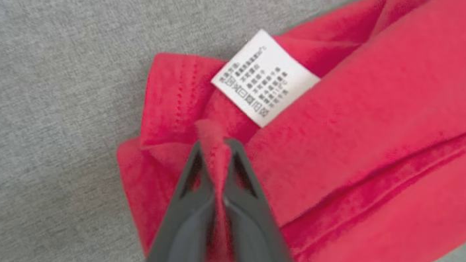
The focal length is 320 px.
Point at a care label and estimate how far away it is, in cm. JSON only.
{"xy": [264, 77], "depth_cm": 13.2}
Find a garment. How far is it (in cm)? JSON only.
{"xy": [431, 69], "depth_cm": 14.7}
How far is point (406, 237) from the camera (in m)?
0.173
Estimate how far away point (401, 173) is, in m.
0.165
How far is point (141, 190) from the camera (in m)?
0.131
